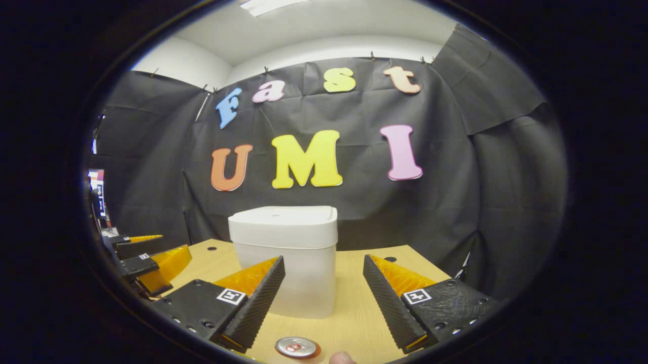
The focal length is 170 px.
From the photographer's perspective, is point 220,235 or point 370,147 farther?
point 220,235

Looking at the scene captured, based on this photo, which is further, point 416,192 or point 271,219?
point 416,192

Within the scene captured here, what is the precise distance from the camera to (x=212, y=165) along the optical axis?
0.852 metres

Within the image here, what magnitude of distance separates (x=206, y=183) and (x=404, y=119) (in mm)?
1225

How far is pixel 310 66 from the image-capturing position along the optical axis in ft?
2.593

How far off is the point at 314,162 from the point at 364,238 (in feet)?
1.540

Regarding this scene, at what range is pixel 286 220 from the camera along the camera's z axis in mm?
252

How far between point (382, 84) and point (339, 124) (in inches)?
15.36

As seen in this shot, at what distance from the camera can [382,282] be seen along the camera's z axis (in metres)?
0.094

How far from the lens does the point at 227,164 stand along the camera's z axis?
2.727 feet

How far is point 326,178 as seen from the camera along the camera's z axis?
0.744 metres

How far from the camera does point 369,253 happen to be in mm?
663

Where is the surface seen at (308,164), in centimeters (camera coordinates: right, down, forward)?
(-8.3, -12.5, 76.0)

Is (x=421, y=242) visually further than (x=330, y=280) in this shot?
Yes

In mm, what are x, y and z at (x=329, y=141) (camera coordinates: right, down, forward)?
(18, -252, 746)

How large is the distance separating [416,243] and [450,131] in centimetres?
66.6

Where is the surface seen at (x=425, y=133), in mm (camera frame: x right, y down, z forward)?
(481, -299, 634)

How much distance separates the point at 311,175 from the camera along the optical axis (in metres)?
0.761

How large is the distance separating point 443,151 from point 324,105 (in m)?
0.671

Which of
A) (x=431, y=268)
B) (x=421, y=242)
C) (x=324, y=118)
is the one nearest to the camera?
(x=431, y=268)

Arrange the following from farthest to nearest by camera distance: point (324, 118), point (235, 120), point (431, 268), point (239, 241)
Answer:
point (235, 120), point (324, 118), point (431, 268), point (239, 241)

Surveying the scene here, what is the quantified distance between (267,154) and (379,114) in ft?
2.072

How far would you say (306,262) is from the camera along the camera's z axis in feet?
0.793
